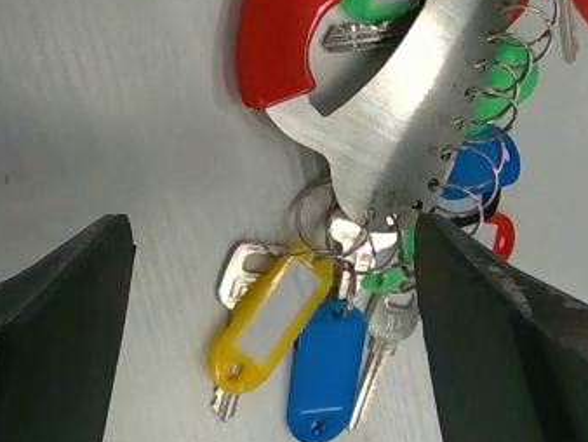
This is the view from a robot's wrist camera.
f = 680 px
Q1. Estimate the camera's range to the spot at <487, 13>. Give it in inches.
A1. 8.1 inches.

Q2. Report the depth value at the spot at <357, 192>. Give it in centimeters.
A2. 19.9 centimeters.

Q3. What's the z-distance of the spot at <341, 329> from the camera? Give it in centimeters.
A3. 21.0 centimeters.

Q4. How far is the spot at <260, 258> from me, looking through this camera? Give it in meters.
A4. 0.191 meters.

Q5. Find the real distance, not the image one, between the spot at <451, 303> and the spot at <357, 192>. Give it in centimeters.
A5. 8.3 centimeters.

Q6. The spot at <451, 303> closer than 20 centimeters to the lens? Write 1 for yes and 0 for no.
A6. 1

